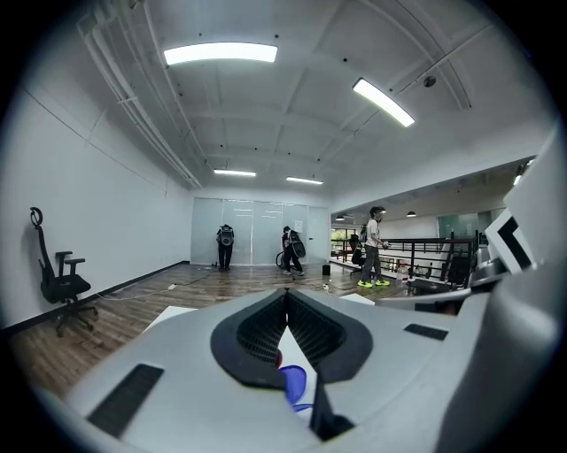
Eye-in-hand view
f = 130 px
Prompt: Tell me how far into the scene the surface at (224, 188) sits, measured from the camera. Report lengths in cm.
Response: 442.4

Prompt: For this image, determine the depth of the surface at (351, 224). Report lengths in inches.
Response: 221.0

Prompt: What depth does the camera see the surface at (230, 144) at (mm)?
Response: 3390

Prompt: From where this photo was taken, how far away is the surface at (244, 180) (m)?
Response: 4.618

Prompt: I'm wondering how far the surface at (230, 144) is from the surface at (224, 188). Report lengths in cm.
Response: 157.7

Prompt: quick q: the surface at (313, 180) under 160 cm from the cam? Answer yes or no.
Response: No.

